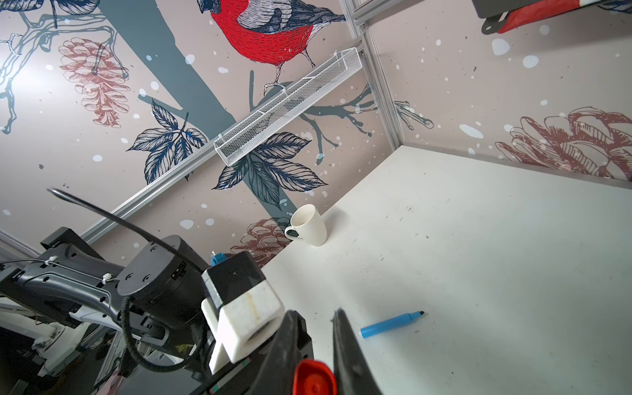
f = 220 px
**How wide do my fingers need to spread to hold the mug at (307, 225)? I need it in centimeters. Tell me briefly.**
Width-wise, the mug at (307, 225) comes in at 10.7 cm.

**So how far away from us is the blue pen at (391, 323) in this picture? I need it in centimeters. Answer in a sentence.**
The z-distance from the camera to the blue pen at (391, 323) is 40.4 cm.

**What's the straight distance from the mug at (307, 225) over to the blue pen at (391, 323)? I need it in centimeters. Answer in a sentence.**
The segment joining the mug at (307, 225) and the blue pen at (391, 323) has a length of 29.0 cm.

